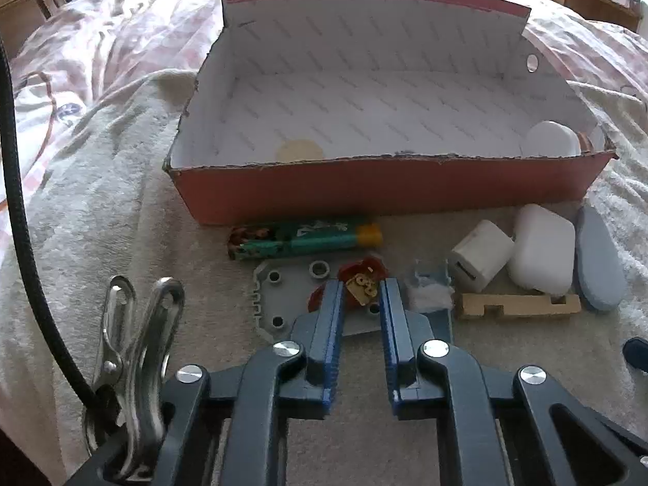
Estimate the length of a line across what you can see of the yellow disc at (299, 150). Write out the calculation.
Physical size ≈ 2.8 cm
Edges: (276, 152), (322, 149)
Size in the image = √((322 - 276)² + (152 - 149)²) = 46 px
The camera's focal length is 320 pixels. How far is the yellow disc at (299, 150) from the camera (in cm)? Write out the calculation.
Depth = focal length × physical size / size in the image = 320 × 2.8 / 46 = 19.5 cm
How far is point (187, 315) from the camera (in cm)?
13.6
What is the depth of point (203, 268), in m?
0.153
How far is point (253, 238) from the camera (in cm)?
15.3
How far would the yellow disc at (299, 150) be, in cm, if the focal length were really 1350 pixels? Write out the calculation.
Depth = focal length × physical size / size in the image = 1350 × 2.8 / 46 = 82.2 cm
